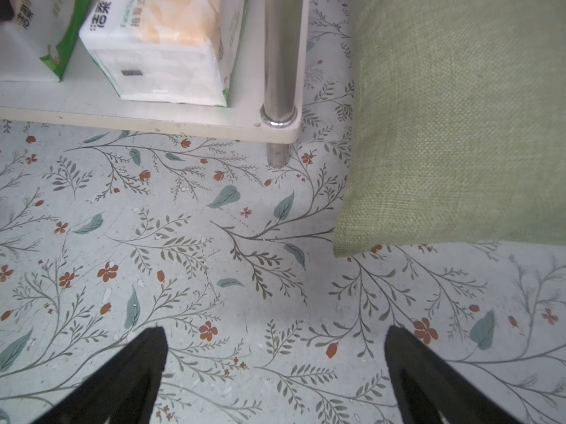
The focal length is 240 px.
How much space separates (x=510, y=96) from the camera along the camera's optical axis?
14.0cm

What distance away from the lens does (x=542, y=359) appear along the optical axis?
0.202 metres

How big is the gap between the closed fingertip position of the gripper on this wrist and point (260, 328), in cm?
11.5

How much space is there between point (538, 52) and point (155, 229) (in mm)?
302

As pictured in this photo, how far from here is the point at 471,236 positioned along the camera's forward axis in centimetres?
15.6

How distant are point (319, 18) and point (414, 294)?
0.370m

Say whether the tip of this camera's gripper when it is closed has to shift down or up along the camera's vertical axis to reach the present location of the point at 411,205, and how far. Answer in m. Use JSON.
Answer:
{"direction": "up", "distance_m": 0.053}

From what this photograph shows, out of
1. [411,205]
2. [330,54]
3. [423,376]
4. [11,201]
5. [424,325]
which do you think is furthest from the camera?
[330,54]

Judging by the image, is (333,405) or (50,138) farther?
(50,138)

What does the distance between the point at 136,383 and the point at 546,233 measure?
23.4 centimetres

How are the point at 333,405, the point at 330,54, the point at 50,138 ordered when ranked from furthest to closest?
the point at 330,54 > the point at 50,138 > the point at 333,405

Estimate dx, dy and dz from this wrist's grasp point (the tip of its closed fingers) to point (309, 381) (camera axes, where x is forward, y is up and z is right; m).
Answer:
(0.093, -0.075, 0.023)

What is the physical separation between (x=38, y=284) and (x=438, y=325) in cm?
35.2

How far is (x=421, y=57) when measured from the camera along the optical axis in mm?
168

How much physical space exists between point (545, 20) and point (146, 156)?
33.1 centimetres

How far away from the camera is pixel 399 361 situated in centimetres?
9.0

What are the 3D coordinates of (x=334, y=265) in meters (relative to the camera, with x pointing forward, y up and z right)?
(0.223, -0.046, 0.047)

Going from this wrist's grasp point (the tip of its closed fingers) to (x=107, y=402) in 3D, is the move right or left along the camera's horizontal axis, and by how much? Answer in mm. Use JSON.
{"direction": "left", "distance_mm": 45}

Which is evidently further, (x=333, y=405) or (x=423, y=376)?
(x=333, y=405)

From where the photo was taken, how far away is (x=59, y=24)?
0.654 feet

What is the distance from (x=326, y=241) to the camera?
0.757ft

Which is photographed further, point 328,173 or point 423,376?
point 328,173

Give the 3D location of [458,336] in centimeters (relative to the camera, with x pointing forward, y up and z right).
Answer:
(20.5, -9.7, 14.6)

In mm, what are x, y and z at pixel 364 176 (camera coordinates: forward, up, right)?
(162, 23, 54)

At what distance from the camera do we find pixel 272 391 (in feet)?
0.609

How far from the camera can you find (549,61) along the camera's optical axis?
0.138 meters

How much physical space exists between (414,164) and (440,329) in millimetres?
143
